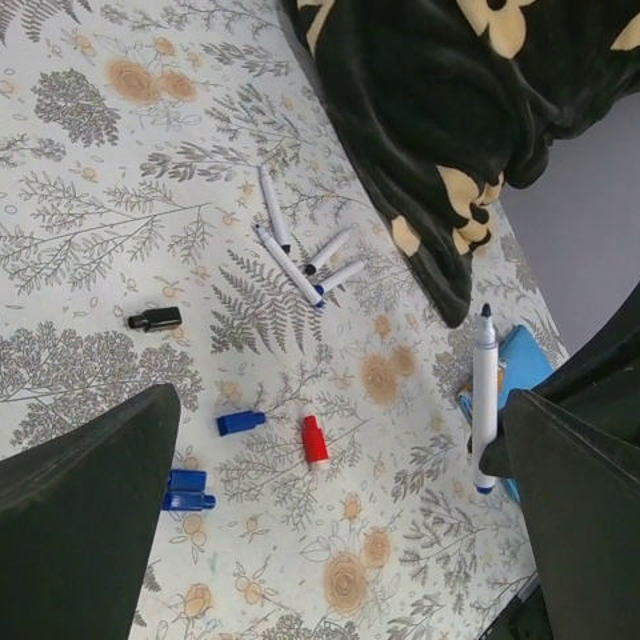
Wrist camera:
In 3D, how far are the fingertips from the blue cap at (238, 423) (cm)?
25.7
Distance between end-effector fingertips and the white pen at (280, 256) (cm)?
34.0
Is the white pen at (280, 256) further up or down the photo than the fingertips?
up
